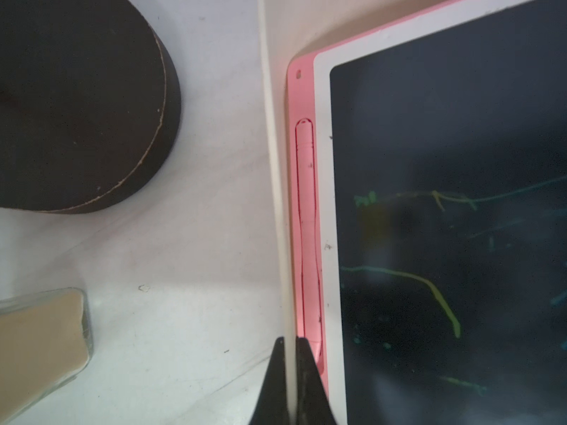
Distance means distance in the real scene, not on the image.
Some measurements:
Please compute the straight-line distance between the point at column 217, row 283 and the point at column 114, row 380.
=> 7.4 centimetres
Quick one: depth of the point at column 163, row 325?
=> 13.5 centimetres
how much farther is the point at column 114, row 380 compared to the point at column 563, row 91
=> 4.1 centimetres
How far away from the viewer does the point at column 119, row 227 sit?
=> 13.6 centimetres
